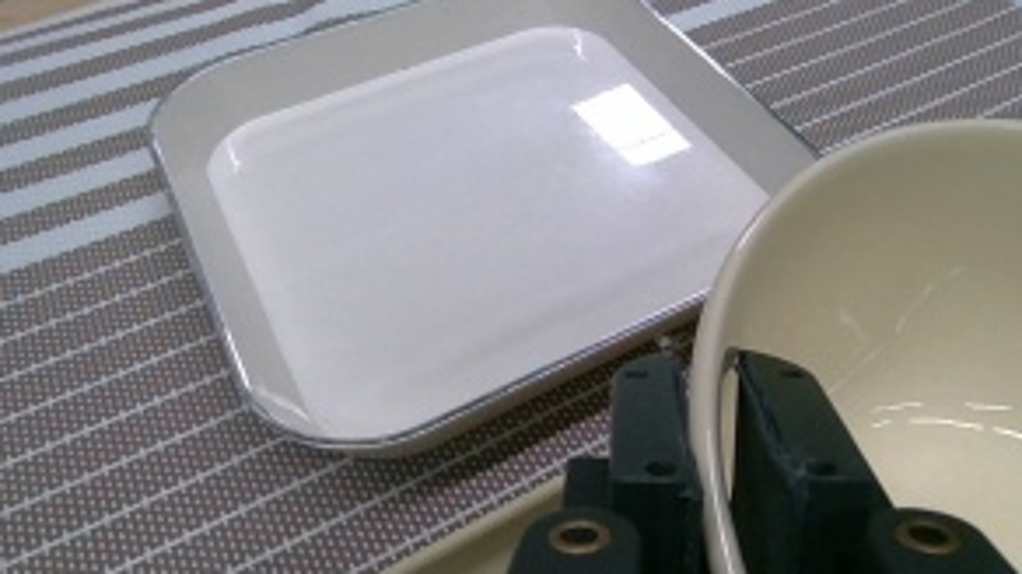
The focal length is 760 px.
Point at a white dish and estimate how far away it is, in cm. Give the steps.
Position in the image: (474, 173)
Endpoints: (211, 295), (751, 101)
Apparent size = sqrt((751 - 211)^2 + (295 - 101)^2) = 574 px
True size: about 15.2 cm
Distance = focal length * true size / apparent size = 760 * 15.2 / 574 = 20.1 cm
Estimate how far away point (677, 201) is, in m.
0.214
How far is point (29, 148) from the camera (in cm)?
22.8
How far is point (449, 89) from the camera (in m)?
0.244
